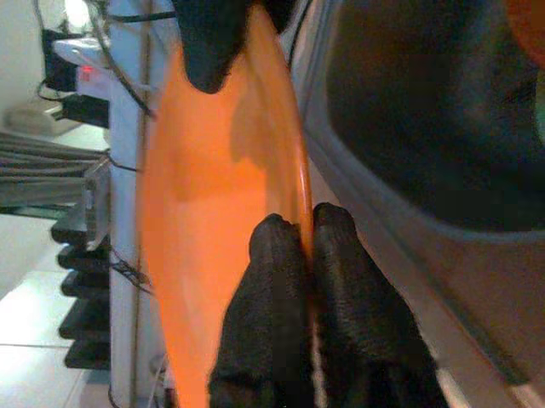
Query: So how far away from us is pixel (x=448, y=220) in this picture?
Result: 15.6cm
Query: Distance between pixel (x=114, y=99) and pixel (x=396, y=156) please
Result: 35.0cm
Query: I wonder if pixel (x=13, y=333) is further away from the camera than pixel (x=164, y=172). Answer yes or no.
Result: yes
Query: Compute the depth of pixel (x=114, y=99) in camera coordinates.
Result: 42.5cm
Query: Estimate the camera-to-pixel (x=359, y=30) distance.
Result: 35.2cm
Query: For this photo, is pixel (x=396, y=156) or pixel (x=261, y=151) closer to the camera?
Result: pixel (x=261, y=151)
